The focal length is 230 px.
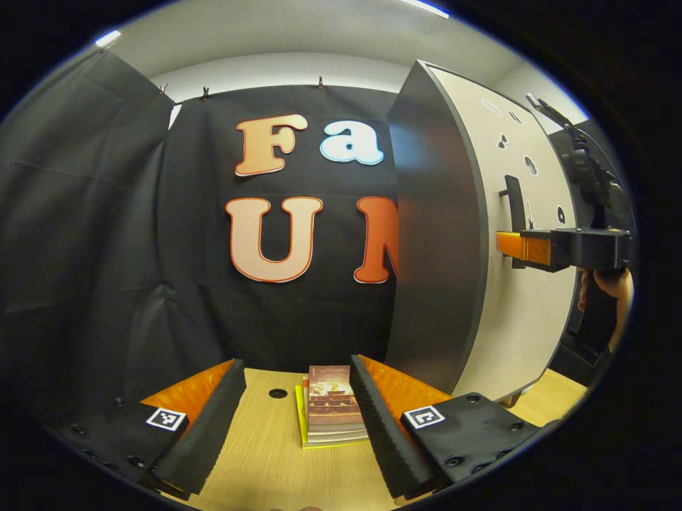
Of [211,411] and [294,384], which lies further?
[294,384]

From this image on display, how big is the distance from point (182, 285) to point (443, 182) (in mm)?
803

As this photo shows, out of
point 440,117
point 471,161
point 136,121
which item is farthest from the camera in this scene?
point 136,121

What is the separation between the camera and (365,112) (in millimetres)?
734

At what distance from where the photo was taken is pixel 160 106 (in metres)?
0.504

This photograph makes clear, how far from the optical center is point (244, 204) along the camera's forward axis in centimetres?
66.5

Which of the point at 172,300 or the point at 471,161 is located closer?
the point at 471,161

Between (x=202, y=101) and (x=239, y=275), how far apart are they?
89.5 centimetres

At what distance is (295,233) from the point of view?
0.684 metres

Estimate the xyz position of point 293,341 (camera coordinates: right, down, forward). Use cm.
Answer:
(-14.9, 32.7, 69.3)

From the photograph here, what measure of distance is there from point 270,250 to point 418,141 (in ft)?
1.786

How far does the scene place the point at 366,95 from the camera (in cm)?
73.8

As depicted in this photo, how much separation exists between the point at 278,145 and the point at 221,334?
2.620 feet

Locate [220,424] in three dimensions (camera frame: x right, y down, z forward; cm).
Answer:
(-5.3, 9.8, 7.1)

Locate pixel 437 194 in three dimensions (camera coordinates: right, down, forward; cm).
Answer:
(18.4, -12.7, 38.5)

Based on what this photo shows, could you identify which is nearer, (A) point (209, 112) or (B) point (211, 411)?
(B) point (211, 411)

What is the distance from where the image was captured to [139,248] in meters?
0.506

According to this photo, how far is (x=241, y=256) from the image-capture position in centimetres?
66.9

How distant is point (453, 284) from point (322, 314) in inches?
18.31

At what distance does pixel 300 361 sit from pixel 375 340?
270mm

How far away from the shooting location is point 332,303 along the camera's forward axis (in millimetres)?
699

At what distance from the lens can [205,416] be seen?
6.2cm

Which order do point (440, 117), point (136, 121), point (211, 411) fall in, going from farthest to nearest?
1. point (136, 121)
2. point (440, 117)
3. point (211, 411)
